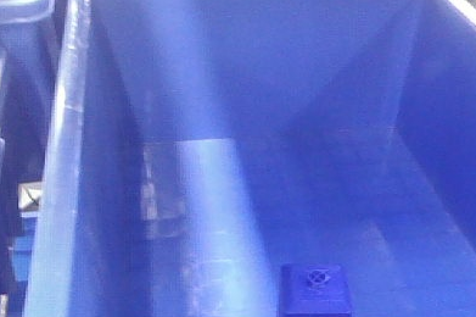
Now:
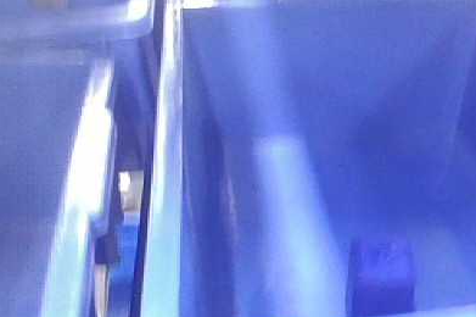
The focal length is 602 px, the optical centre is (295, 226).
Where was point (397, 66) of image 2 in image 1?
[332, 61]
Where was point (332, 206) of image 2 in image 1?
[263, 216]
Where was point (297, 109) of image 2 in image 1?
[225, 106]
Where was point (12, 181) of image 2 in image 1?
out of view
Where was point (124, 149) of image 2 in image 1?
[23, 154]
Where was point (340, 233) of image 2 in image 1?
[271, 247]
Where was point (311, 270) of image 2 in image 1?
[238, 290]
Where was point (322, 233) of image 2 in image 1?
[251, 247]
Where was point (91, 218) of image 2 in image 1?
out of view
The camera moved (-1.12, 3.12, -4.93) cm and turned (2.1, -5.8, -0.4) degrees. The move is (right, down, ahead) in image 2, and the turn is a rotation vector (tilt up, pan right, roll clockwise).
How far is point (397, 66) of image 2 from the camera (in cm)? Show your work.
In image 1: (332, 61)
Lens distortion: small
With the camera's turn undone = (332, 61) rotated by (-2.1, 5.8, 0.4) degrees = (394, 83)
Parallax in y = 83 - 66 = 17 px
Pixels from centre = 83 - 226 = -143 px
Depth = (focal length * move down - pixels from centre * move ahead) / parallax = (602 * 3.12 - (-143) * (-4.93)) / 17 = (1878.24 - 704.99) / 17 = 1173.25 / 17 = 69.0 cm
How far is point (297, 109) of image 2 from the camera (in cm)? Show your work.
In image 1: (225, 106)
Lens distortion: small
With the camera's turn undone = (225, 106) rotated by (-2.1, 5.8, 0.4) degrees = (287, 129)
Parallax in y = 129 - 109 = 20 px
Pixels from centre = 129 - 226 = -97 px
Depth = (focal length * move down - pixels from centre * move ahead) / parallax = (602 * 3.12 - (-97) * (-4.93)) / 20 = (1878.24 - 478.21) / 20 = 1400.03 / 20 = 70.0 cm
